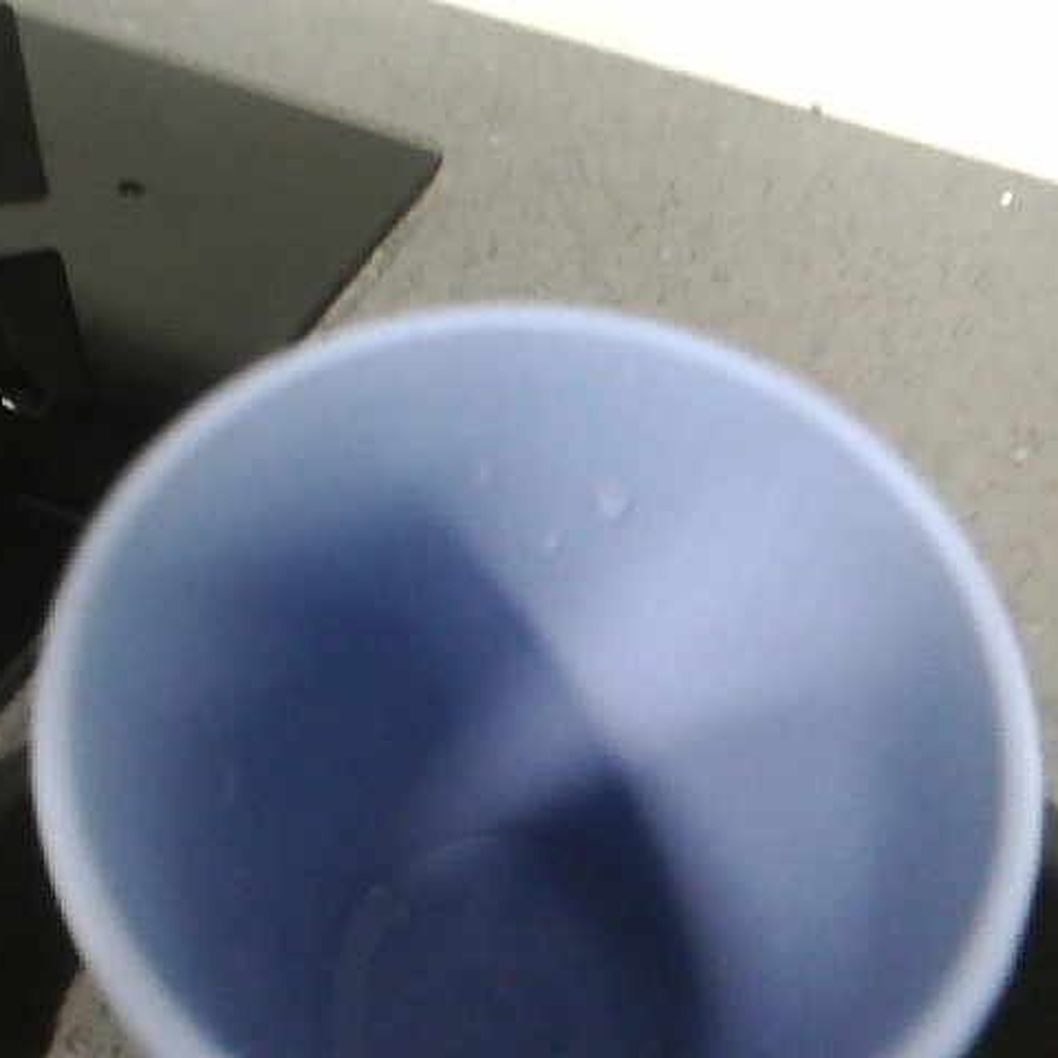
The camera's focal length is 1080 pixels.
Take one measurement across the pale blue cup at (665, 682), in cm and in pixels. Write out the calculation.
True size ≈ 7.3 cm
Endpoints: (38, 682), (1026, 682)
Apparent size = 1026 − 38 = 988 px
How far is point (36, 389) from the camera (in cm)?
25.3
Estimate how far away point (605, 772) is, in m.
0.137
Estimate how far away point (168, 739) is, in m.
0.095
